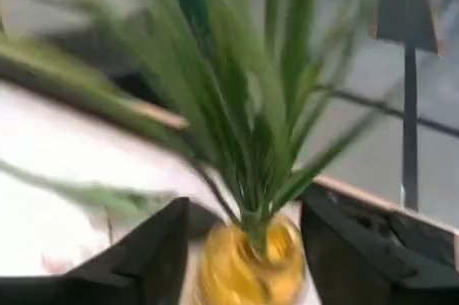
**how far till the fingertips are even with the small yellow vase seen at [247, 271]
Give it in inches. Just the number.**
1.3

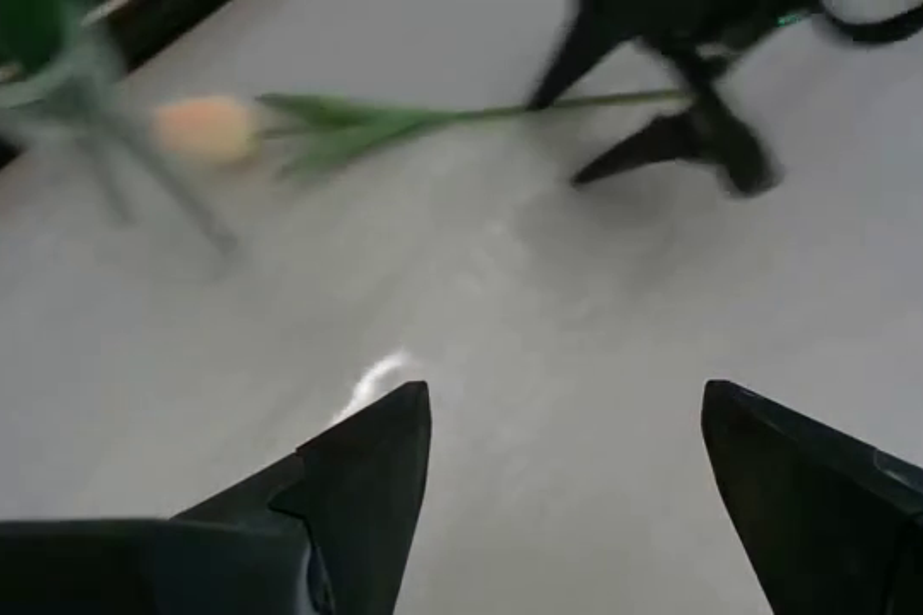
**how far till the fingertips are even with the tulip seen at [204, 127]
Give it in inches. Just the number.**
9.0

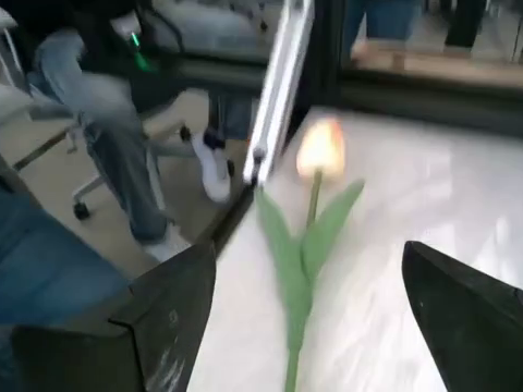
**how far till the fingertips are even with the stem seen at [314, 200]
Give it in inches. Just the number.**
4.1

